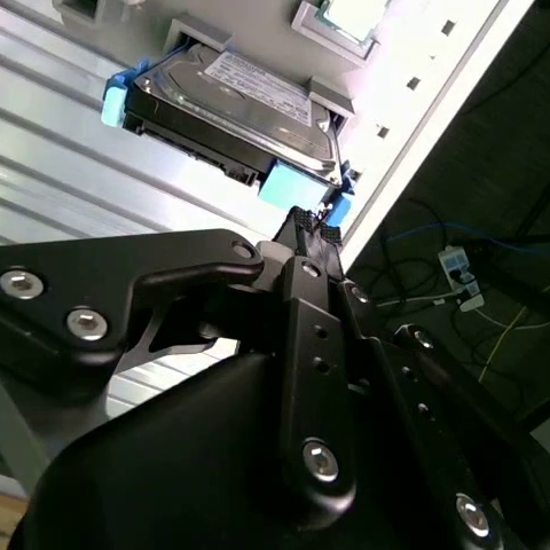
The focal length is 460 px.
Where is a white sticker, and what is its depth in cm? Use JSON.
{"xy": [234, 71], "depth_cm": 25.6}
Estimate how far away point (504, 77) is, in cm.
104.6
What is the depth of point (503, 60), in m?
1.027
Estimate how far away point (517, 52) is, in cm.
101.7
